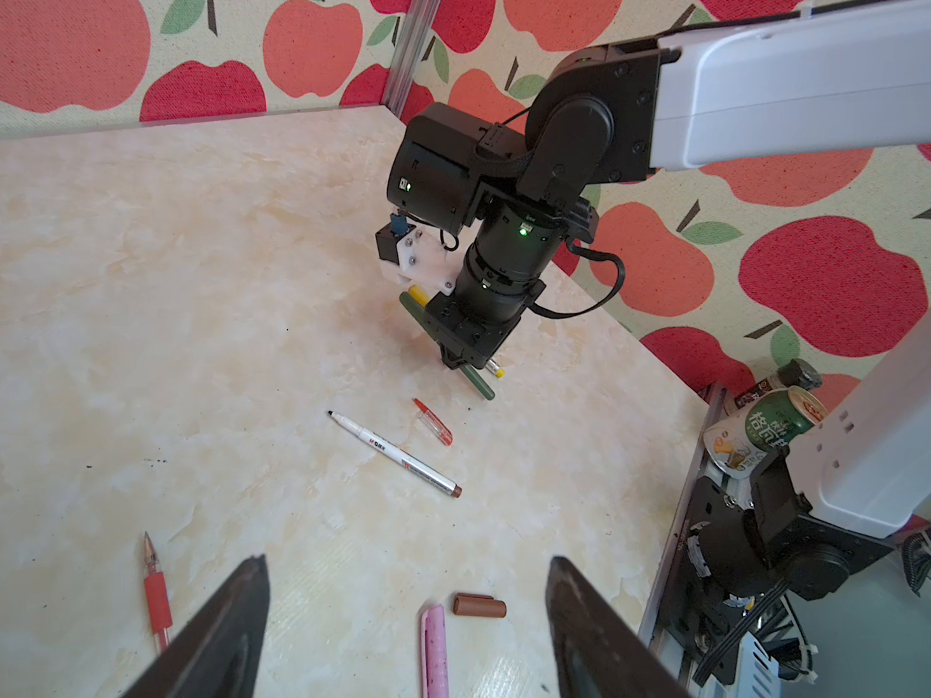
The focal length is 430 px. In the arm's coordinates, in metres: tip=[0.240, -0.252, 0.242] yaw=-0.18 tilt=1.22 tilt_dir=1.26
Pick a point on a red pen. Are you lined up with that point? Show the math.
Red pen: at (155, 580)
Spot straight below the gripper: (271, 687)
Error right in the picture ≈ -0.079 m
Error up in the picture ≈ 0.046 m
Picture right, in the arm's axes = (cos(yaw), sin(yaw)) = (cos(-0.18), sin(-0.18)) = (0.984, -0.179)
Picture up, in the arm's axes = (-sin(yaw), cos(yaw)) = (0.179, 0.984)
Move = error right * picture right + error up * picture up = -0.079 * (0.984, -0.179) + 0.046 * (0.179, 0.984) = (-0.070, 0.059) m
New position = tip + move = (0.240, -0.252) + (-0.070, 0.059) = (0.170, -0.193) m
Length of the move = sqrt((-0.070)^2 + 0.059^2) = 0.092 m
Lined up (within 0.02 m)? 0.092 >= 0.02, so no
